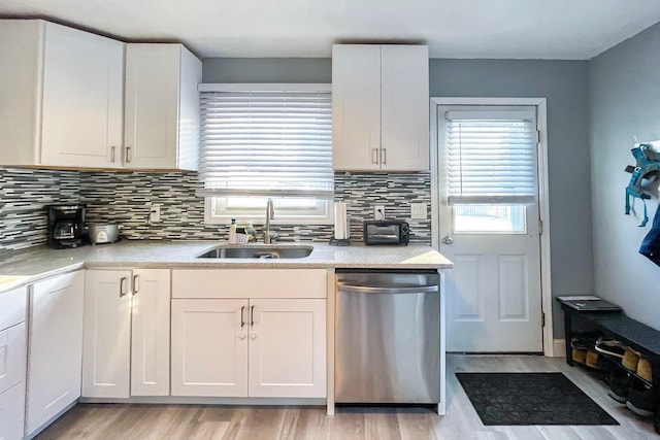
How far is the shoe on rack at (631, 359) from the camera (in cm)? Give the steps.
Edge pixels: (634, 350), (627, 369)
Real size ≈ 11.3 cm
Size in the image = √((634 - 627)² + (369 - 350)²) = 20 px
Focal length ≈ 360 px
Distance from the camera = focal length × real size / size in the image = 360 × 11.3 / 20 = 203.4 cm
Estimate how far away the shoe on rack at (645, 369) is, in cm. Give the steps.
Edge pixels: (644, 358), (644, 379)
Real size ≈ 11.6 cm
Size in the image = 379 - 358 = 21 px
Distance from the camera = focal length × real size / size in the image = 360 × 11.6 / 21 = 198.9 cm
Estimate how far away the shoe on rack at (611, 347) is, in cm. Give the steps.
Edge pixels: (595, 343), (625, 351)
Real size ≈ 18.7 cm
Size in the image = √((625 - 595)² + (351 - 343)²) = 31 px
Distance from the camera = focal length × real size / size in the image = 360 × 18.7 / 31 = 217.2 cm
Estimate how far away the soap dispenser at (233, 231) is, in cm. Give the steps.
Edge pixels: (233, 218), (233, 244)
Real size ≈ 18.0 cm
Size in the image = 244 - 218 = 26 px
Distance from the camera = focal length × real size / size in the image = 360 × 18.0 / 26 = 249.2 cm
